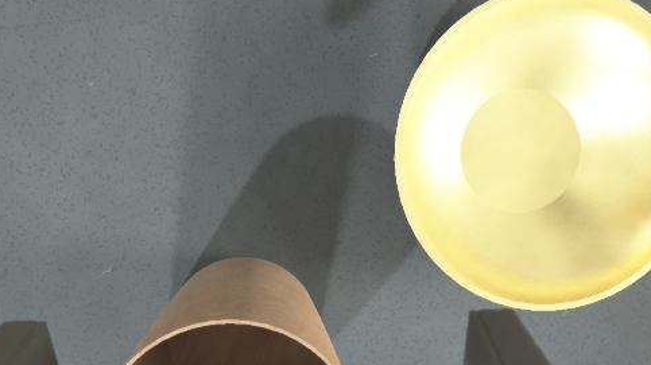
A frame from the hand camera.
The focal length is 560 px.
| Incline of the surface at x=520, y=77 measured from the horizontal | 27 degrees |
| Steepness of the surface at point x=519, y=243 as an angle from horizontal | 30 degrees |
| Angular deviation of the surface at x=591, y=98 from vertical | 61 degrees |
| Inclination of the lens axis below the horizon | 83 degrees |
